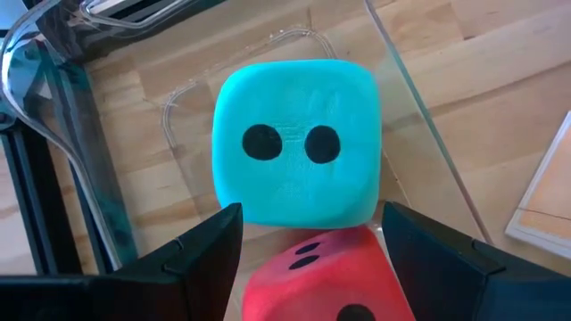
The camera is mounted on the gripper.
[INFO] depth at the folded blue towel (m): Not in this picture.
